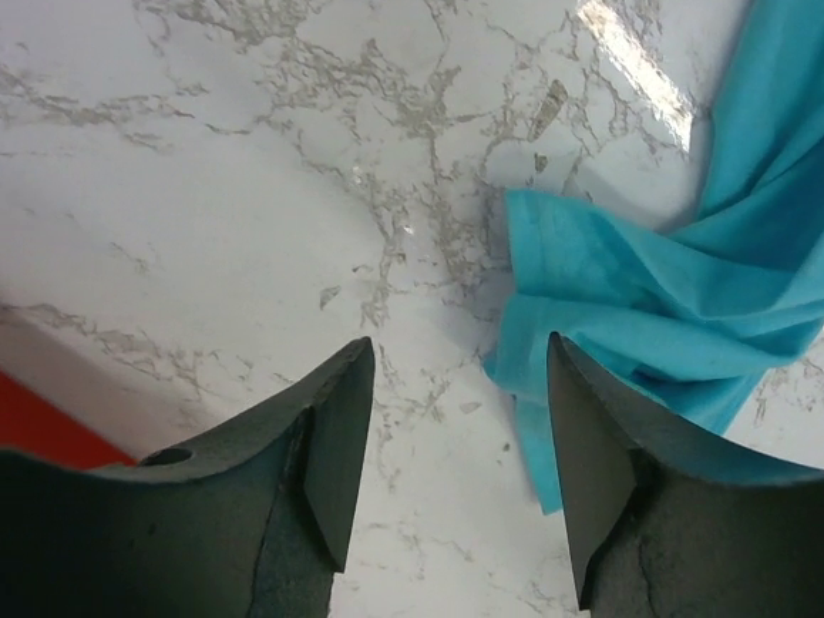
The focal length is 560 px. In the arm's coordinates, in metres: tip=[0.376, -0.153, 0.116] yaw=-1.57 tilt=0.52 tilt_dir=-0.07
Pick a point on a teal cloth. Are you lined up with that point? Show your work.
Teal cloth: pixel (799, 234)
Going straight down, the gripper lands at: (450, 236)
Error right in the image ~ 0.144 m
Error up in the image ~ 0.005 m
Image right, in the arm's axes = (cos(yaw), sin(yaw)) = (cos(-1.57), sin(-1.57)) = (0.001, -1.000)
Image up, in the arm's axes = (-sin(yaw), cos(yaw)) = (1.000, 0.001)
Move = error right * image right + error up * image up = 0.144 * (0.001, -1.000) + 0.005 * (1.000, 0.001) = (0.005, -0.144) m
Target = tip + move = (0.376, -0.153) + (0.005, -0.144) = (0.381, -0.297) m
Distance to move = sqrt(0.005**2 + (-0.144)**2) = 0.144 m
Lined up (within 0.02 m)? 0.144 >= 0.02, so no
